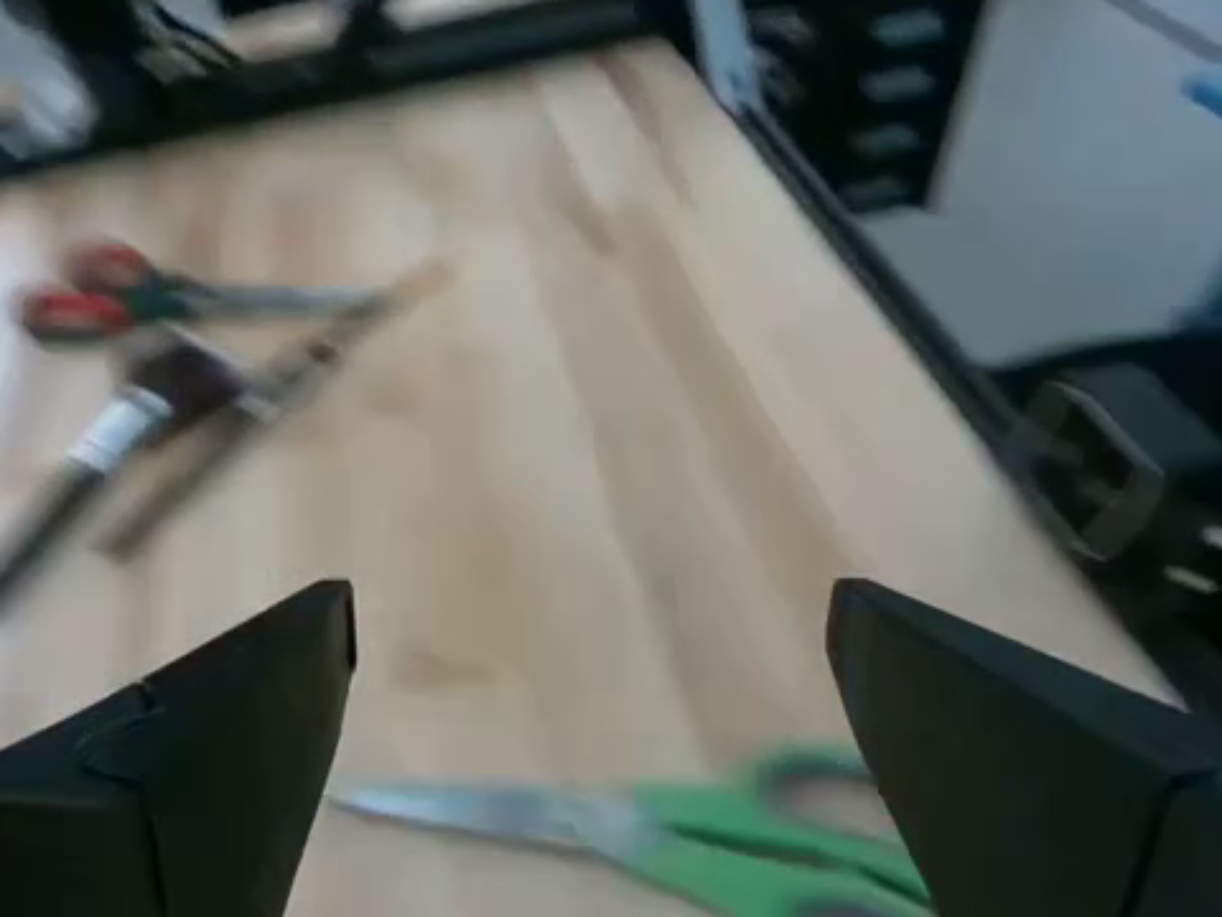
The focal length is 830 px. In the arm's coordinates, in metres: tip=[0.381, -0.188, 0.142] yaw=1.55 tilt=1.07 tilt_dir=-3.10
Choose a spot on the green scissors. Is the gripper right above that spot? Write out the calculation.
Green scissors: pixel (729, 849)
Where the gripper would land: (622, 904)
Gap right in the image ≈ 0.032 m
Gap up in the image ≈ 0.013 m
Image right, in the arm's axes = (cos(yaw), sin(yaw)) = (cos(1.55), sin(1.55)) = (0.021, 1.000)
Image up, in the arm's axes = (-sin(yaw), cos(yaw)) = (-1.000, 0.021)
Move = gap right · image right + gap up · image up = 0.032 · (0.021, 1.000) + 0.013 · (-1.000, 0.021) = (-0.012, 0.032) m
New position = tip + move = (0.381, -0.188) + (-0.012, 0.032) = (0.369, -0.156) m
Distance to move = √((-0.012)² + 0.032²) = 0.034 m
Lined up (within 0.02 m)? 0.034 ≥ 0.02, so no
